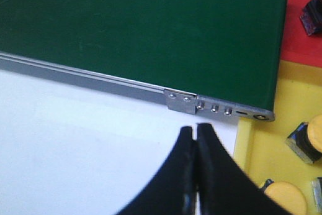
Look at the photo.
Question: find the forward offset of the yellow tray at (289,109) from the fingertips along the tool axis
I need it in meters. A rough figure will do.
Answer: about 0.23 meters

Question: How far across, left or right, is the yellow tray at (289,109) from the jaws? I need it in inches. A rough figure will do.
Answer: right by 4 inches

